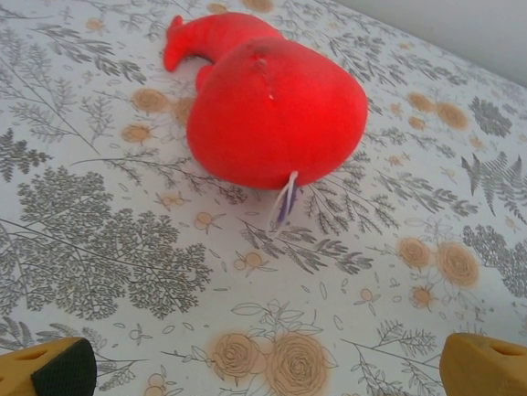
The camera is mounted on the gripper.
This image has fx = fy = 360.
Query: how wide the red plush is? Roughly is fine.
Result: About 4 inches
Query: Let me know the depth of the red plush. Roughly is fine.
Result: About 8 inches
